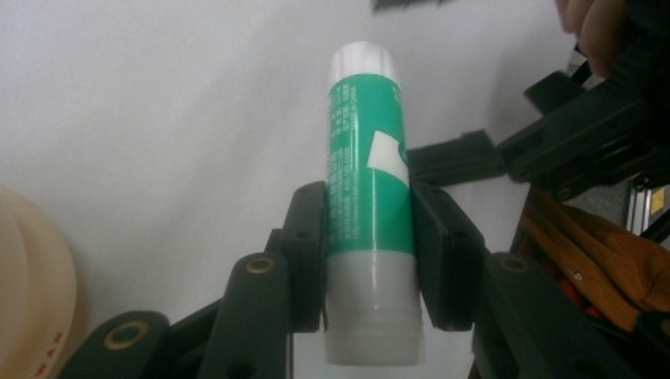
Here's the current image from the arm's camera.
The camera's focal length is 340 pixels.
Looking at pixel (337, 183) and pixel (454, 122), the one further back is pixel (454, 122).
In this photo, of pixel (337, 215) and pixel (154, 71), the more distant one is pixel (154, 71).
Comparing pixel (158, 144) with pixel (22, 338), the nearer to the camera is pixel (22, 338).
